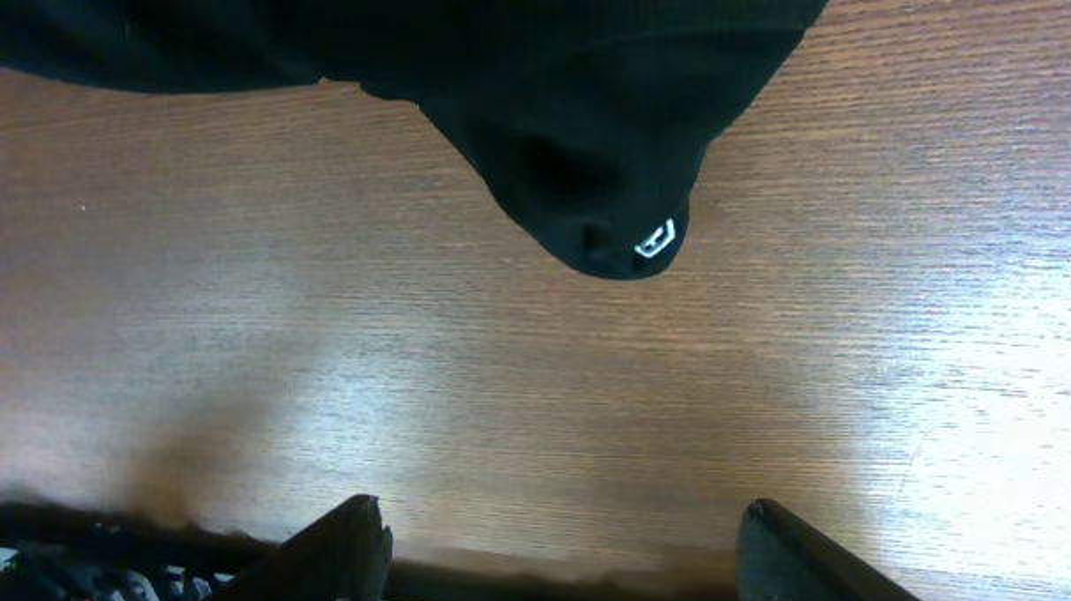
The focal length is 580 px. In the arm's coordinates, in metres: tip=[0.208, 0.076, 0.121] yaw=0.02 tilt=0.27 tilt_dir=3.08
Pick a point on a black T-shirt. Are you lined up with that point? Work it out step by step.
Black T-shirt: at (578, 91)
Going straight down, the gripper lands at: (658, 274)
Gap right in the image ≈ -0.023 m
Gap up in the image ≈ 0.063 m
Image right, in the arm's axes = (cos(yaw), sin(yaw)) = (cos(0.02), sin(0.02)) = (1.000, 0.020)
Image up, in the arm's axes = (-sin(yaw), cos(yaw)) = (-0.020, 1.000)
Move = gap right · image right + gap up · image up = -0.023 · (1.000, 0.020) + 0.063 · (-0.020, 1.000) = (-0.024, 0.063) m
New position = tip + move = (0.208, 0.076) + (-0.024, 0.063) = (0.184, 0.139) m
Distance to move = √((-0.024)² + 0.063²) = 0.067 m
Lined up (within 0.02 m)? 0.067 ≥ 0.02, so no
